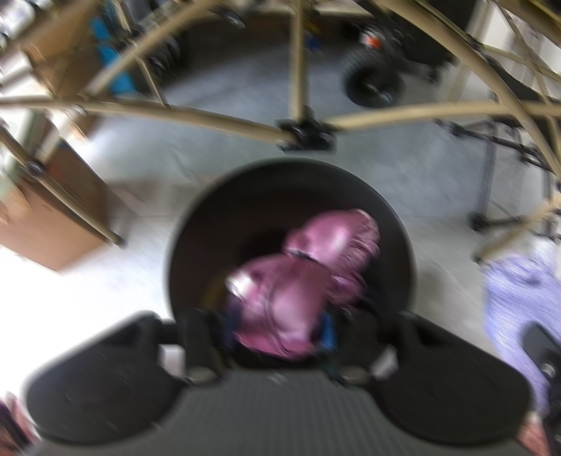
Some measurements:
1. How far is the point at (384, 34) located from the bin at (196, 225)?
approx. 0.718 m
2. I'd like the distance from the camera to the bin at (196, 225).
approx. 0.247 m
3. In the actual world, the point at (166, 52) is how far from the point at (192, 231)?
approx. 0.605 m
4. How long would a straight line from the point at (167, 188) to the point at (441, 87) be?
approx. 0.974 m
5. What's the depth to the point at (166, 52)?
approx. 0.530 m
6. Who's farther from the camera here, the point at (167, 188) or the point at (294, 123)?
the point at (167, 188)
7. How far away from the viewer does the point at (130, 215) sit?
approx. 0.568 m
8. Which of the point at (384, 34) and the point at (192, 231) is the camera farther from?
the point at (384, 34)
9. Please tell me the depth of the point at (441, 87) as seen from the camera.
approx. 0.716 m
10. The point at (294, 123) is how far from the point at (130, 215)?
approx. 0.520 m
